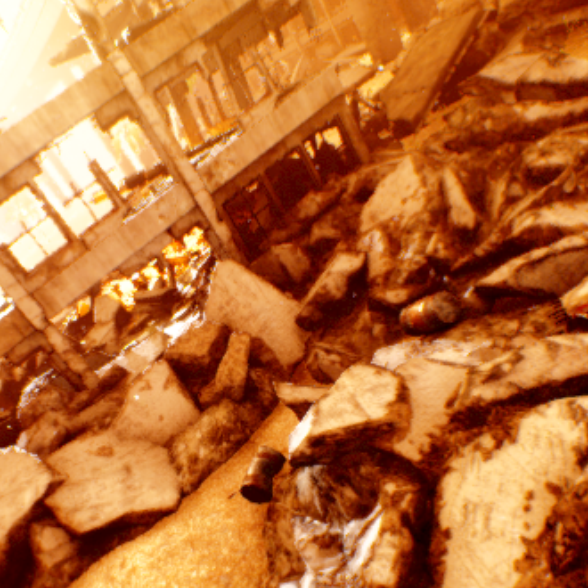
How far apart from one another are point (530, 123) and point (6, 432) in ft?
47.3

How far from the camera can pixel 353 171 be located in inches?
680

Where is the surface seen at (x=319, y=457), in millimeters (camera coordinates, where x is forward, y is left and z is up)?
(7324, -325, -2156)

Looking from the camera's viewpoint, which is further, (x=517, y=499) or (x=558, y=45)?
(x=558, y=45)

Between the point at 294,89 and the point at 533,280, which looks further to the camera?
the point at 294,89

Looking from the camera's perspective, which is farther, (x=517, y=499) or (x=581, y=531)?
(x=517, y=499)

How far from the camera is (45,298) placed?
12.8 meters

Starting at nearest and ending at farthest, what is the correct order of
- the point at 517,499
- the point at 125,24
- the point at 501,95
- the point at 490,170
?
the point at 517,499
the point at 490,170
the point at 501,95
the point at 125,24

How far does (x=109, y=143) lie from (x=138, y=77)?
6078cm

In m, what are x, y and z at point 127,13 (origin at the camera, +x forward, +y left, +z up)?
(24.37, 6.83, 10.95)

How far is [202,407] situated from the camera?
11.6 metres

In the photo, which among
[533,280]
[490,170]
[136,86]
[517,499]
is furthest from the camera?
[136,86]

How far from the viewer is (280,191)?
17.4 metres

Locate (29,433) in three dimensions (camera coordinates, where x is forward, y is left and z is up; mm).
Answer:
(12531, 6308, -3312)

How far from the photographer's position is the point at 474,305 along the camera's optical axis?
9.67 metres

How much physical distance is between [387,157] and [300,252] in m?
4.31

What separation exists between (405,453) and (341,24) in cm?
4886

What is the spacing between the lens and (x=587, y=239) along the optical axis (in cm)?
865

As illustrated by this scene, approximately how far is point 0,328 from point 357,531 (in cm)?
948

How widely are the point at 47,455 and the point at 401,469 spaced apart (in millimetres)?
8701

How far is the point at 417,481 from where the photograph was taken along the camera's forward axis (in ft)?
22.6

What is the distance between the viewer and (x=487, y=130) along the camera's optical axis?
1270 cm

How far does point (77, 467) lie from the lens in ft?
36.2
